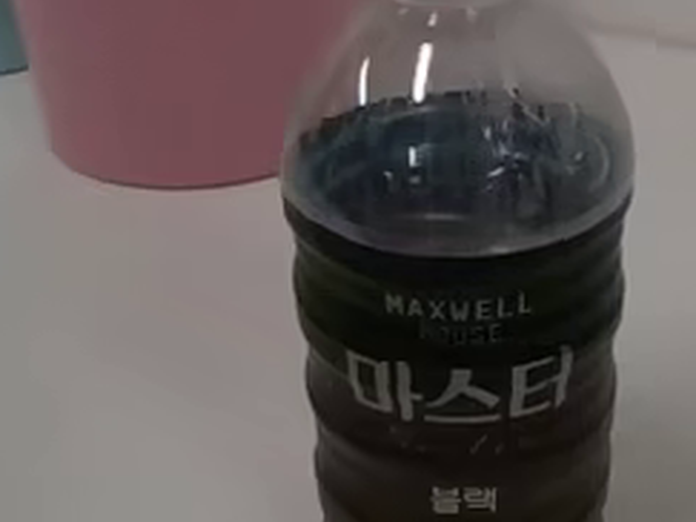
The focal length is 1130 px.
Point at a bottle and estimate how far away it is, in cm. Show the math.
Position in the image: (456, 207)
Edge pixels: (296, 238), (620, 238)
Apparent span = 620 - 296 = 324 px
Physical span ≈ 6.1 cm
Distance = focal length · physical span / apparent span = 1130 · 6.1 / 324 = 21.3 cm
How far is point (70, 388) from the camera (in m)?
0.358
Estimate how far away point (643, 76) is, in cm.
54.7
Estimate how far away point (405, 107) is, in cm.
19.5
